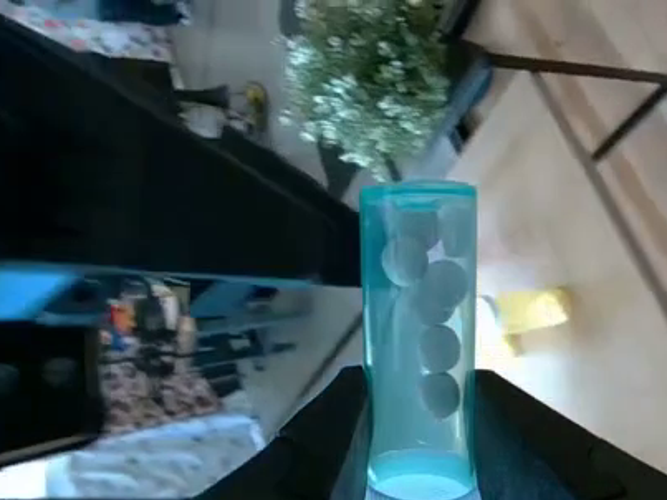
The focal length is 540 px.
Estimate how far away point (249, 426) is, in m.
4.94
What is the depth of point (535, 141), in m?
0.33
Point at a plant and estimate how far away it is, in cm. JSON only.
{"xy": [366, 55], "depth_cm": 45.9}
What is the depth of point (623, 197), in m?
0.44
